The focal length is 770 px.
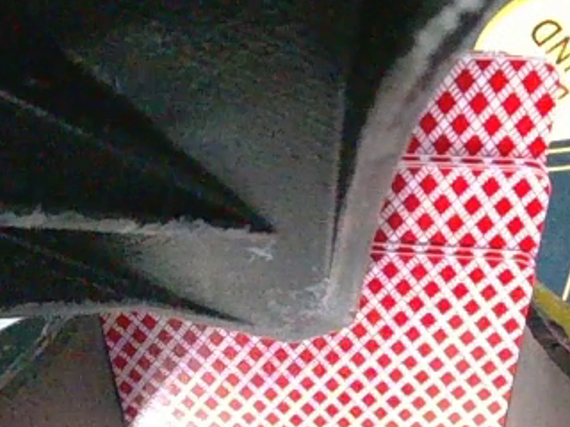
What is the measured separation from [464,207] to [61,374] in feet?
0.180

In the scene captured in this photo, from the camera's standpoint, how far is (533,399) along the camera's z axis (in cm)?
10.0

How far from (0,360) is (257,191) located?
43mm

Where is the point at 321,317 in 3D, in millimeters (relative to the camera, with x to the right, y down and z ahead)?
(4, 12, 92)

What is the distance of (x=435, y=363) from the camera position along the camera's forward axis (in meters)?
0.112

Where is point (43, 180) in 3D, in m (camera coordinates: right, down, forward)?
(-0.019, -0.003, 0.061)

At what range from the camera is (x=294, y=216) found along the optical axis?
74mm

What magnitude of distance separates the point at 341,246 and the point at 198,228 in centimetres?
1.5

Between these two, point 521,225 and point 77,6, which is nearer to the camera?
point 77,6

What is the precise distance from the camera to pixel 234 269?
0.084m

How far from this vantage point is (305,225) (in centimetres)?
7.5

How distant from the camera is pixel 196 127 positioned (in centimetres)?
6.3

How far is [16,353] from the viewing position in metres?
0.095

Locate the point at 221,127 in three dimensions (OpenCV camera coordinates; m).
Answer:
(-0.005, -0.007, 0.062)

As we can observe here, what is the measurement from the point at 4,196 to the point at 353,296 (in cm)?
4.4

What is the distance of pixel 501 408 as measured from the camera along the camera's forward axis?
11.2 centimetres

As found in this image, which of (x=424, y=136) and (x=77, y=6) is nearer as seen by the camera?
(x=77, y=6)

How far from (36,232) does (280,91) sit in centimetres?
3.5

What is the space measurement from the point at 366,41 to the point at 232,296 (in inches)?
1.80

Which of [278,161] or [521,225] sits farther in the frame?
[521,225]

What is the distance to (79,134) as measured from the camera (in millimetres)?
64
